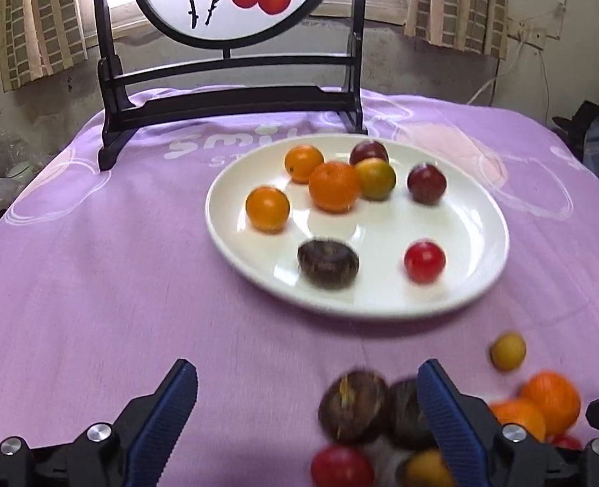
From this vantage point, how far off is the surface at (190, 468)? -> 14 cm.
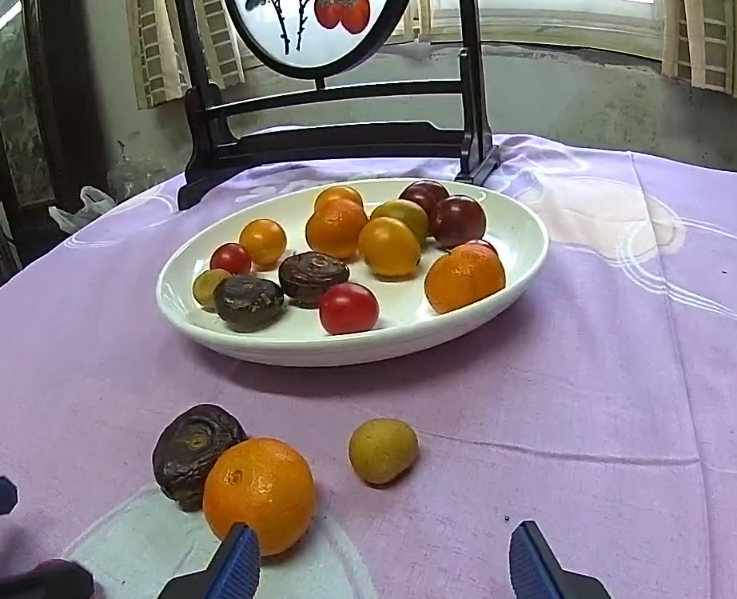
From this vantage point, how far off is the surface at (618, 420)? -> 20 cm.
